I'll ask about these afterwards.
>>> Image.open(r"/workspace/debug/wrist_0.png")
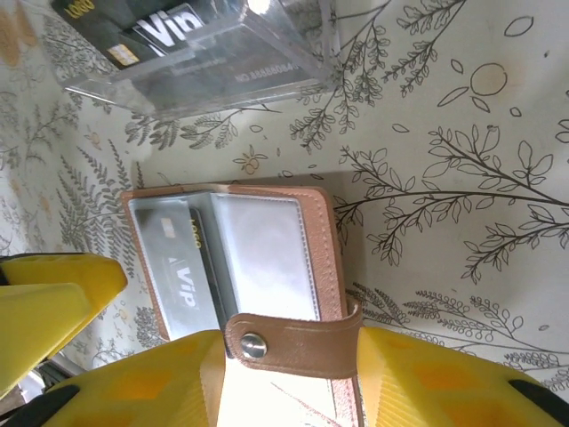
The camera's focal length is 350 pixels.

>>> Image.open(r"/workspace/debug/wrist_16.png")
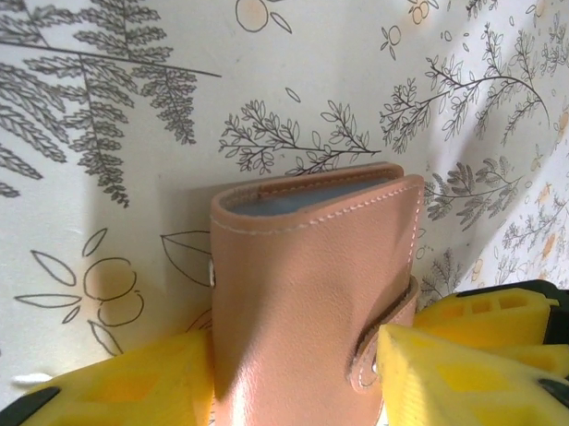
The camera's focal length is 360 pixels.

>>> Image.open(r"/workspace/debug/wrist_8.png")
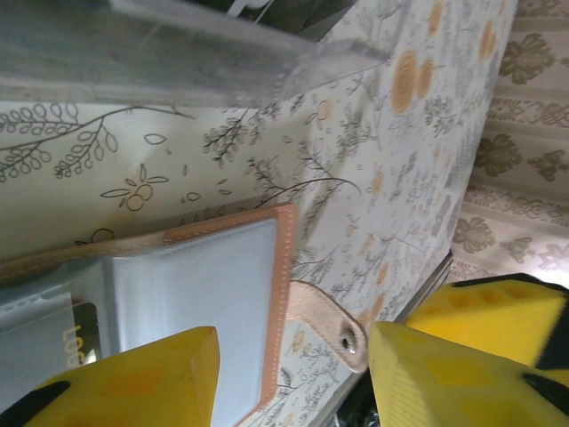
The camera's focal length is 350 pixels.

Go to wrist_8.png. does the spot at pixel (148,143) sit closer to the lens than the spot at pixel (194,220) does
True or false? true
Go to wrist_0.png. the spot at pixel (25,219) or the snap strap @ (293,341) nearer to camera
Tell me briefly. The snap strap @ (293,341) is closest.
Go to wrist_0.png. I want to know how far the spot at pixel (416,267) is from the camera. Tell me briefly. Maybe 127 mm.
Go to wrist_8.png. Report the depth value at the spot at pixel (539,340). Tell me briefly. The camera is 132 mm from the spot at pixel (539,340).
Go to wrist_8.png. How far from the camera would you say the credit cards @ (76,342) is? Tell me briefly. Looks like 82 mm.
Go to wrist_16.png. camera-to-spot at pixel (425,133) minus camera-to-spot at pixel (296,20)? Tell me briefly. The spot at pixel (425,133) sits 47 mm further back.
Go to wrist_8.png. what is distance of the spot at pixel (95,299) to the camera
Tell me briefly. It's 84 mm away.
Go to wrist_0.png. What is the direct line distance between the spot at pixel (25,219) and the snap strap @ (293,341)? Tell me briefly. I get 349 mm.
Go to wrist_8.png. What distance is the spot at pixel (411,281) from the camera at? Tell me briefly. Maybe 415 mm.
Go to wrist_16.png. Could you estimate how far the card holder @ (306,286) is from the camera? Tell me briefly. It's roughly 80 mm from the lens.
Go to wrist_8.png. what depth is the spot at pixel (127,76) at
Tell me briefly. It's about 75 mm away.
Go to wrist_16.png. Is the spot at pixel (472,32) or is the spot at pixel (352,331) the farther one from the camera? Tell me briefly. The spot at pixel (472,32) is more distant.
